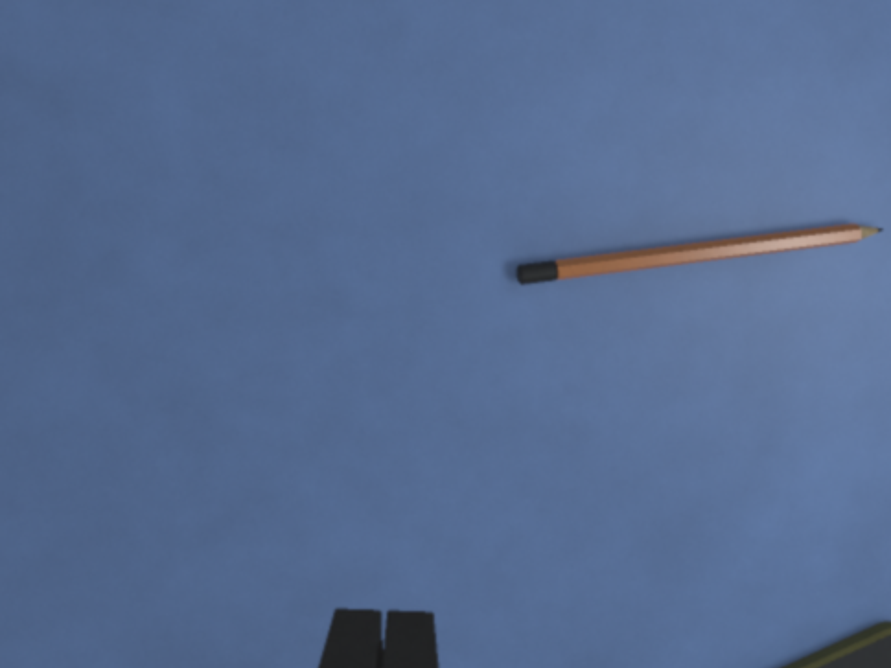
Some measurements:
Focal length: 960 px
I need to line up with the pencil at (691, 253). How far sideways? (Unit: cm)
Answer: Right: 9.3 centimetres
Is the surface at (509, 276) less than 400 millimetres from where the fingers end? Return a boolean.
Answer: True
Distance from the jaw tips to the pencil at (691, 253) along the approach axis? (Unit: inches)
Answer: 9.1 inches
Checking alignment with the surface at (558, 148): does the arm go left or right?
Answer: Right
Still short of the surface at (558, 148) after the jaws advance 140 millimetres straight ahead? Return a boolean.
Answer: True
